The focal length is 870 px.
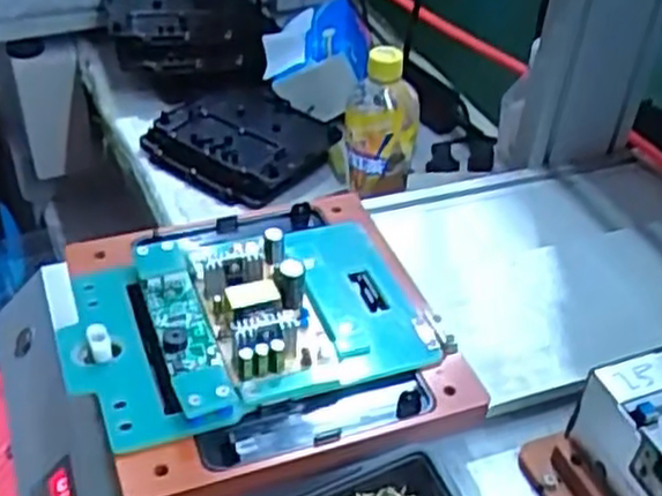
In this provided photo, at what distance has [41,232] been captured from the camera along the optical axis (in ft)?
4.19

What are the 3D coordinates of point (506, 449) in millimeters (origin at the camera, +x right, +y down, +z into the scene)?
(107, 123, 529)

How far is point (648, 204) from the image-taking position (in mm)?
680

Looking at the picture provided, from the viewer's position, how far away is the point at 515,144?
0.79 meters

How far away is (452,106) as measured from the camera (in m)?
1.01

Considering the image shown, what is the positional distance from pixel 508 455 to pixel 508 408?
0.091ft

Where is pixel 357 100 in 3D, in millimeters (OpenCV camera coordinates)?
(24, -134, 792)

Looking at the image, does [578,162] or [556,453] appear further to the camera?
[578,162]

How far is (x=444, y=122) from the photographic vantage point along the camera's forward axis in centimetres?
103.0

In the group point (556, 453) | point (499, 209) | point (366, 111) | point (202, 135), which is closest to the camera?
point (556, 453)

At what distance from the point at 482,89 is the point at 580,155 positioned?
0.28 meters

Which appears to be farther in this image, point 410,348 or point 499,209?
point 499,209

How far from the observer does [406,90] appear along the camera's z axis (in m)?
0.76

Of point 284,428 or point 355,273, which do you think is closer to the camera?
point 284,428

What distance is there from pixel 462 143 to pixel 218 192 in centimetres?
27.7

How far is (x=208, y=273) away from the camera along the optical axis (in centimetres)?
49.9

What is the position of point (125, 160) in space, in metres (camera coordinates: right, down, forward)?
(-0.239, -0.101, 1.012)

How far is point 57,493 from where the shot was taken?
1.653 feet

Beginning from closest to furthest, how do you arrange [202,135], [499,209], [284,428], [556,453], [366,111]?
1. [284,428]
2. [556,453]
3. [499,209]
4. [366,111]
5. [202,135]

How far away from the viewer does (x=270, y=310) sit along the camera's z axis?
47.4 cm

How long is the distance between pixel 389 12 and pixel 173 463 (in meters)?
0.82

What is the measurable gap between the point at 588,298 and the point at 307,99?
50.0 cm

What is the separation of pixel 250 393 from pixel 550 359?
7.95 inches
